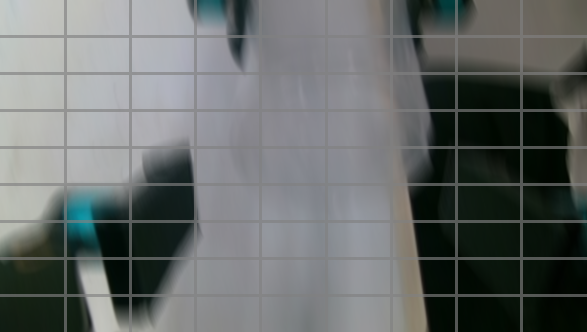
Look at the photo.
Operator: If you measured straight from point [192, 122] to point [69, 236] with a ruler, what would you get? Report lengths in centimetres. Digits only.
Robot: 17.2
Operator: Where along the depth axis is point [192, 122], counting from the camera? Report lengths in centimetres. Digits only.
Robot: 23.7
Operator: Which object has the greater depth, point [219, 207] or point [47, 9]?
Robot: point [47, 9]
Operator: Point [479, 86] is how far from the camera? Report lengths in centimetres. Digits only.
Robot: 36.6
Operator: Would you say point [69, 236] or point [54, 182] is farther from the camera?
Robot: point [54, 182]
